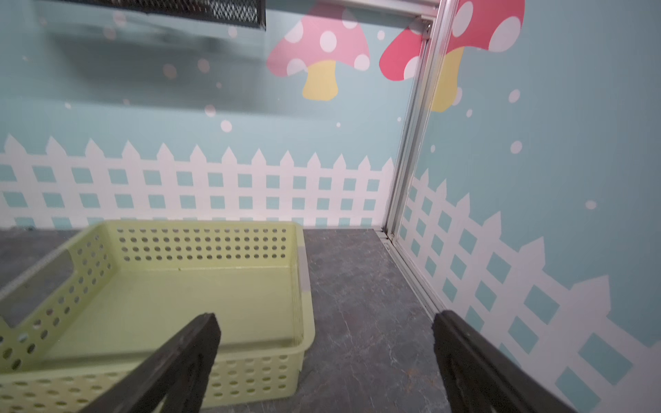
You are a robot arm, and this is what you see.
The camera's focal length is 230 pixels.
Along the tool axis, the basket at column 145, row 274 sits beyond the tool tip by 21.0 cm.
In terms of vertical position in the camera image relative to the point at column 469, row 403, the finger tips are further up.
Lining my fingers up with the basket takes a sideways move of 28.3 cm left.
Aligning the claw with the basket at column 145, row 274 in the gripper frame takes 28.3 cm left and 17.1 cm down.
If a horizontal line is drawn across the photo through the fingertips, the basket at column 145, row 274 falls above it.
